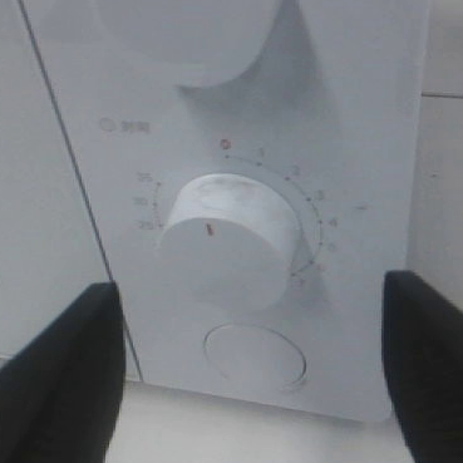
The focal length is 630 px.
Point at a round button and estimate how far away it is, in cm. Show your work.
Pixel: (252, 355)
Edges: (204, 348), (305, 365)
Apparent size = sqrt((305 - 204)^2 + (365 - 348)^2) = 102 px
True size ≈ 3.5 cm
Distance from the camera = focal length * true size / apparent size = 630 * 3.5 / 102 = 21.6 cm
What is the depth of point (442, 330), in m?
0.093
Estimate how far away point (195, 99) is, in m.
0.154
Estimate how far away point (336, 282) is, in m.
0.183
